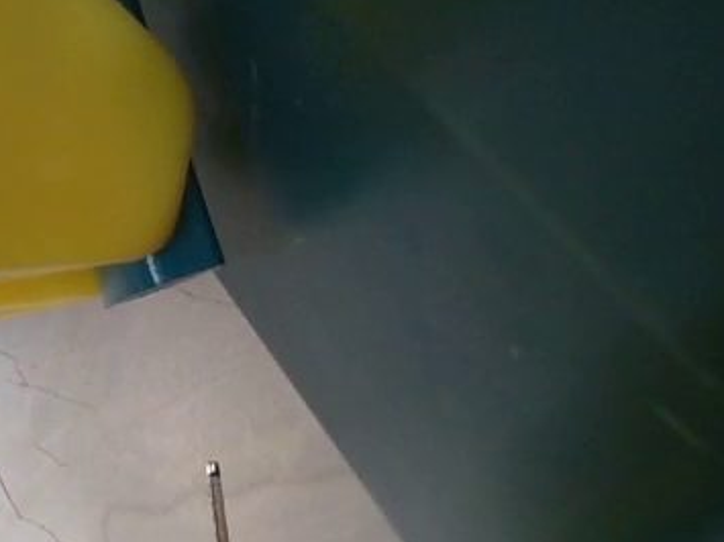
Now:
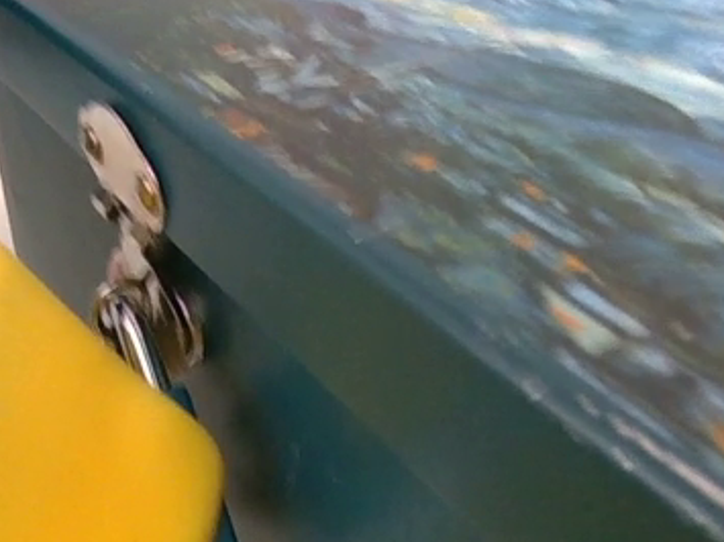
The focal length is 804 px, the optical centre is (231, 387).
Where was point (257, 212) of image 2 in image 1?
out of view
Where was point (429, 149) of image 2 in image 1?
out of view
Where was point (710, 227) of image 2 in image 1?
out of view
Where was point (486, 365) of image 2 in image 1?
out of view
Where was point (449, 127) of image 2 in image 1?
out of view
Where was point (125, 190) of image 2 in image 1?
out of view
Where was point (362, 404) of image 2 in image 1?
moved
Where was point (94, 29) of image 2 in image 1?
out of view
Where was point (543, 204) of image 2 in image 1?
out of view
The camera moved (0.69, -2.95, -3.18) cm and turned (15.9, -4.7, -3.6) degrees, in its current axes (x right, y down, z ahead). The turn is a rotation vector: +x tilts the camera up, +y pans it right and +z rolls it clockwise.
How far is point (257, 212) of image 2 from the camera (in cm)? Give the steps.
Same point in image 1: out of view, so can't triangulate
Depth ≈ 7.4 cm
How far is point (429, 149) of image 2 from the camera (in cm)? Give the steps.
Same point in image 1: out of view, so can't triangulate
Depth ≈ 7.6 cm
